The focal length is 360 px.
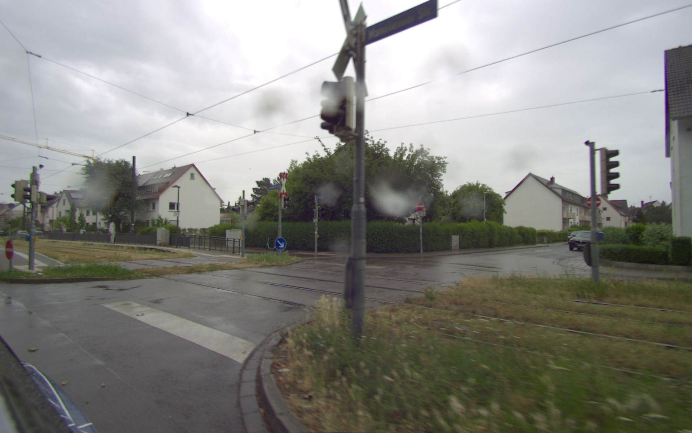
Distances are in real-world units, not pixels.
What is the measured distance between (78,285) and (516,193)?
72.7 meters

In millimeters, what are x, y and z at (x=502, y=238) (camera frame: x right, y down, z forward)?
(14906, 2062, 33136)

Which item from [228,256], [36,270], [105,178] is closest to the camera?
[36,270]

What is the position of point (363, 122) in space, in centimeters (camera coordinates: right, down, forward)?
(26, -102, 410)

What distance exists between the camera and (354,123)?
403 cm

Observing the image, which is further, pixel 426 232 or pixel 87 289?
pixel 426 232

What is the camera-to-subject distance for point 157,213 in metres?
55.6

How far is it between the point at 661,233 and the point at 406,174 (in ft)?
53.1

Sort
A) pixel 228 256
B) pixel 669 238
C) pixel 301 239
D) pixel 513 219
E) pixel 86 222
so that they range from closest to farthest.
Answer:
pixel 669 238 → pixel 228 256 → pixel 301 239 → pixel 513 219 → pixel 86 222

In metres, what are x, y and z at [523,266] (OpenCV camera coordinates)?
(4.75, 1.29, 9.33)

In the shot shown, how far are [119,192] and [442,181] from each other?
48.4 metres

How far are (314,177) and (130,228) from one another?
35.2 meters

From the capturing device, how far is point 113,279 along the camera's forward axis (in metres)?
10.5

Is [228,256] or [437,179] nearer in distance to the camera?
[228,256]

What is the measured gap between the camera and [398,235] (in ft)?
77.3

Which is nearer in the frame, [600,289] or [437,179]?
[600,289]

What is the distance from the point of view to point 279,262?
15922mm

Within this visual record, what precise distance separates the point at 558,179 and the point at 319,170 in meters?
13.6

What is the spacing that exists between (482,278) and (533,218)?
65.3 metres

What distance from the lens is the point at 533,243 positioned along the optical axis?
40.0 m

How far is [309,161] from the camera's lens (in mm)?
27595

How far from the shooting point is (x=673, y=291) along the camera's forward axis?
7.90 meters

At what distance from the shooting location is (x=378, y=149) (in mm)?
25221
